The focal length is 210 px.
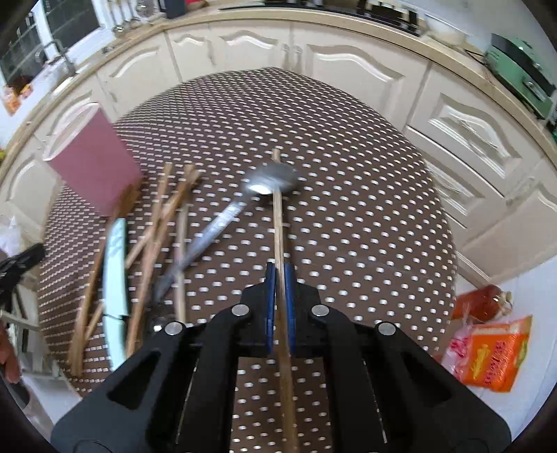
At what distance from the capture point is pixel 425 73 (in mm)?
394

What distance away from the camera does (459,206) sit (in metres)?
0.626

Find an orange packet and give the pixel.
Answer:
[494, 355]

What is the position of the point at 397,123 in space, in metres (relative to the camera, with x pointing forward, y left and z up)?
(0.591, -0.394, 0.306)

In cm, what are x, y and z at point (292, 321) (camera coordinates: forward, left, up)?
(7.6, -0.5, -4.1)

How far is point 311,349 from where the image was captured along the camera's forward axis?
0.064 meters

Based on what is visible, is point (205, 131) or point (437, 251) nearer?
point (437, 251)

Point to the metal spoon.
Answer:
[272,179]

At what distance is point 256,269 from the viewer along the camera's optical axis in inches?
7.50

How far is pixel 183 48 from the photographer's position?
84.2 centimetres

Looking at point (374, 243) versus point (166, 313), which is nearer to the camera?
point (166, 313)

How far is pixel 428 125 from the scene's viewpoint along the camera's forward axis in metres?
0.515

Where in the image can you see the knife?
(115, 265)

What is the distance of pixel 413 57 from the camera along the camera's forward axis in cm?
37.9

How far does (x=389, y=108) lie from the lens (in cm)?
57.1

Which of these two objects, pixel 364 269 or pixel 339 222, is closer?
pixel 364 269

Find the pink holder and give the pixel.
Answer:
(94, 160)

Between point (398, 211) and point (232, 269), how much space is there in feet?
0.615

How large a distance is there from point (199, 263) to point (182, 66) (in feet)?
4.380

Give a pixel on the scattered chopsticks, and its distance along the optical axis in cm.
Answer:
(157, 227), 20.5 cm

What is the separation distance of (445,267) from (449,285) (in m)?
0.022

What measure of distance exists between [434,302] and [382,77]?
0.627 meters
